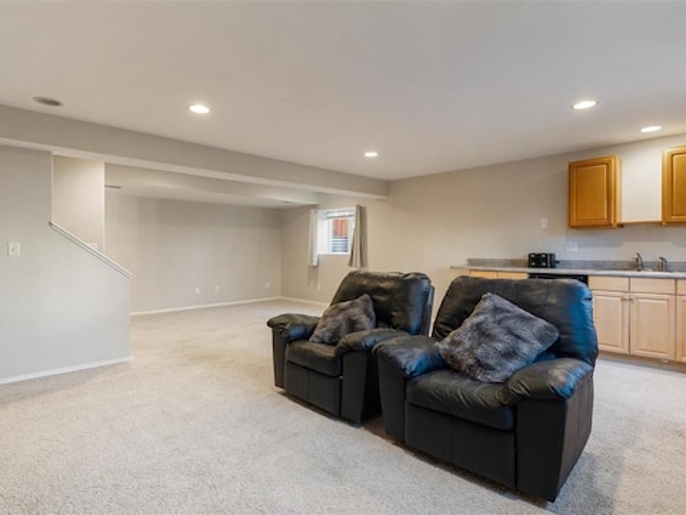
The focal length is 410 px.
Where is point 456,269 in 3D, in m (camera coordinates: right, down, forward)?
(1.63, 0.17, 5.83)

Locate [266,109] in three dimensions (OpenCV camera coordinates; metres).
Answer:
(-0.63, -1.21, 3.32)

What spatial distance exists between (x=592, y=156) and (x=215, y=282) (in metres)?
6.54

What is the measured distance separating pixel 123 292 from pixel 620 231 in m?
5.34

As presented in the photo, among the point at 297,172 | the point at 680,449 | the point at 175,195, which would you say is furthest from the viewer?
the point at 175,195

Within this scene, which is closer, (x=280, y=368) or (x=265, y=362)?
(x=280, y=368)

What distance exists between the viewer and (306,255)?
8.49m

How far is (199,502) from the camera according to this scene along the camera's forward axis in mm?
1891

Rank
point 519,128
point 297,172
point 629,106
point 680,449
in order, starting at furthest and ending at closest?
point 297,172, point 519,128, point 629,106, point 680,449

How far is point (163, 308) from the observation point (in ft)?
23.9

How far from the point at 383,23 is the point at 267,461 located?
2.41m

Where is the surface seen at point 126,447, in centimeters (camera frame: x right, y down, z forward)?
(-129, 113, 240)

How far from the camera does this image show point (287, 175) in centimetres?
527

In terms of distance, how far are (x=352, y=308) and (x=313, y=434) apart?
0.96 m

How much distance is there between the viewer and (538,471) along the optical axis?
184cm

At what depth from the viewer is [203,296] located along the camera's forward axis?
308 inches

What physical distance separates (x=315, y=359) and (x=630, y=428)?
2.14m

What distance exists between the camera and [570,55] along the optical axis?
2.40 m

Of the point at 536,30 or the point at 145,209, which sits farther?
the point at 145,209

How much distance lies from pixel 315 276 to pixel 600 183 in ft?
17.5

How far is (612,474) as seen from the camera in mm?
2142

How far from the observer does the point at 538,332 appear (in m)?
2.28
